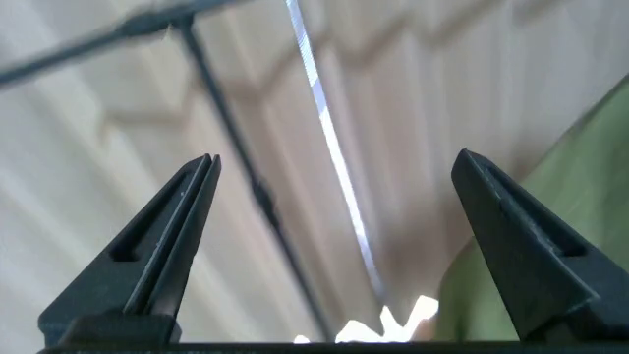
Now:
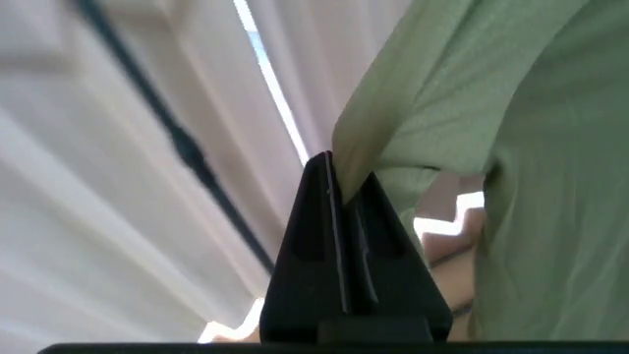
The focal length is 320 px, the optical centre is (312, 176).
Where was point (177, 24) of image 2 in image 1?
[264, 95]
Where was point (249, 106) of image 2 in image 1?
[311, 162]
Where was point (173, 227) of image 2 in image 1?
[233, 259]
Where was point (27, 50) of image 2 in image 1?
[156, 110]
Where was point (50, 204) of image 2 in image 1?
hidden
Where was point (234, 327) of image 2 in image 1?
out of view
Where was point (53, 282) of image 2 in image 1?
hidden
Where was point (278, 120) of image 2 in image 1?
[335, 176]
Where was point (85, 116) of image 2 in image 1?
[184, 160]
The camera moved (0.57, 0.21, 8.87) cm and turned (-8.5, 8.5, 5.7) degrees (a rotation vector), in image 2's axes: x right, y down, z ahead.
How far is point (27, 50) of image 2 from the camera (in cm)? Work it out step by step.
In image 1: (156, 110)
Lens distortion: too large to triangulate
Depth ≈ 44.3 cm
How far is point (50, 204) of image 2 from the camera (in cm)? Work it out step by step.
In image 1: hidden, so can't triangulate
Depth ≈ 58.6 cm
